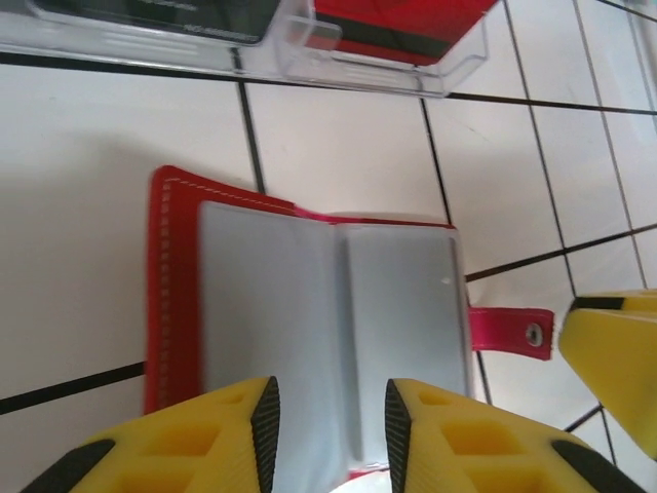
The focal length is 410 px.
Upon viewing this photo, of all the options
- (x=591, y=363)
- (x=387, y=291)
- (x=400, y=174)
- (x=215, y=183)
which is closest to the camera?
(x=591, y=363)

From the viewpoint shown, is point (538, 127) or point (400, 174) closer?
point (400, 174)

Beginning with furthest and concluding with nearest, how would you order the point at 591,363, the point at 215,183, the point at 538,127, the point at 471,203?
the point at 538,127
the point at 471,203
the point at 215,183
the point at 591,363

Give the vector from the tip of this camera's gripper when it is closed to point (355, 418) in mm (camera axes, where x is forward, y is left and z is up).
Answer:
(60, -10, -30)

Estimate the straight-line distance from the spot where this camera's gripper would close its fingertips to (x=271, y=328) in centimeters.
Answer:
4.9

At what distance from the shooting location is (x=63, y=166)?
0.124 m

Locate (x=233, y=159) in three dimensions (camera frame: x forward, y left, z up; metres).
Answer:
(0.153, 0.035, 0.034)

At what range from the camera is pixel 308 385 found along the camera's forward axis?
144 mm

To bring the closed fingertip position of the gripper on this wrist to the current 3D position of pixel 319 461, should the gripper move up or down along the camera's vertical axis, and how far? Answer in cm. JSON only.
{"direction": "down", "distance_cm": 4.2}

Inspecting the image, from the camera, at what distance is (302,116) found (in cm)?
17.2

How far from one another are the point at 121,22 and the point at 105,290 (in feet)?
0.288

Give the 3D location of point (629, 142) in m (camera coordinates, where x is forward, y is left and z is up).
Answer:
(0.335, -0.252, 0.089)

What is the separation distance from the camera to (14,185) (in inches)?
4.61

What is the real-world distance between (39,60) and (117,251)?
0.209 ft

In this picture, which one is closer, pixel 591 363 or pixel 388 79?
pixel 591 363

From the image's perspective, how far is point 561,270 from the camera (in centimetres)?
25.4

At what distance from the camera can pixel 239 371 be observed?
127 millimetres

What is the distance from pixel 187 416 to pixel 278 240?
80 millimetres

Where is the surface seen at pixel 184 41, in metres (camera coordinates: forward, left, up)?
(0.150, 0.053, 0.077)

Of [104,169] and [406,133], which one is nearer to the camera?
[104,169]

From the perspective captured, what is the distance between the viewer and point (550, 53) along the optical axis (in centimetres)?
28.9

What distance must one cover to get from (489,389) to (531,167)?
0.140 m

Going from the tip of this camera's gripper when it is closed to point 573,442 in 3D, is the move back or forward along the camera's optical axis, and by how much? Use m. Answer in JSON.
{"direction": "back", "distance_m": 0.030}

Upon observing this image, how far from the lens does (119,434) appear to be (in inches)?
2.63

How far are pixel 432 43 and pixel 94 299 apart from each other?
182 millimetres

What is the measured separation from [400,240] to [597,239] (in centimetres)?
19.1

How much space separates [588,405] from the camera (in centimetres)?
24.7
